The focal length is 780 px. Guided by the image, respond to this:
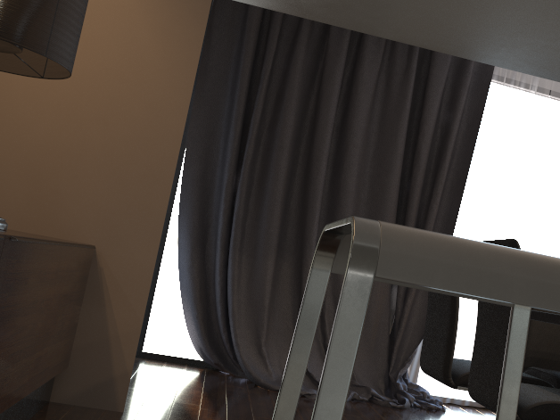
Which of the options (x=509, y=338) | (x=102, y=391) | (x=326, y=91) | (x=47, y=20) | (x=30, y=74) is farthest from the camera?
(x=326, y=91)

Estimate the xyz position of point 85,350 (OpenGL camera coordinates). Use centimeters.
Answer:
(-83, -61, -353)

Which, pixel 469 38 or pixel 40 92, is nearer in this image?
pixel 469 38

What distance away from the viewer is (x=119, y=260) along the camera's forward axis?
356 centimetres

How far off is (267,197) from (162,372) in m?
1.27

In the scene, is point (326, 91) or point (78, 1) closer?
point (78, 1)

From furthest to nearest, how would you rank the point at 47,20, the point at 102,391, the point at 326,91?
the point at 326,91 > the point at 102,391 > the point at 47,20

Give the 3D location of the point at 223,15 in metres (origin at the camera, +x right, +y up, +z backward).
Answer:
(-0.37, 1.29, -5.33)

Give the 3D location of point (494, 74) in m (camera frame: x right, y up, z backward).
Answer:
(1.62, 1.03, -5.79)

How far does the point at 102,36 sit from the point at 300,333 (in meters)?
2.77

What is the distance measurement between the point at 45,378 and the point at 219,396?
1433 mm

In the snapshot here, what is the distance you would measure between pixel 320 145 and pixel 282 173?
319mm

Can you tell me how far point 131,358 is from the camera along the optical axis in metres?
3.54

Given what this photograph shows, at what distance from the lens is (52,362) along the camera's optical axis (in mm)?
3128

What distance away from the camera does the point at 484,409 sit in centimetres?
566

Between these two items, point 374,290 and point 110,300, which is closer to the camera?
point 110,300

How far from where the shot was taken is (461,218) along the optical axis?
18.6 ft

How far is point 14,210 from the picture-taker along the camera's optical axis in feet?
11.6

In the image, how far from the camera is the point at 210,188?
5327 mm

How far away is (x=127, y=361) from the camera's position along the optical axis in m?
3.54

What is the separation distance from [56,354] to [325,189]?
8.52 ft

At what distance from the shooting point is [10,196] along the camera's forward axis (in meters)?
3.55

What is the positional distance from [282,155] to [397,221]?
100 centimetres
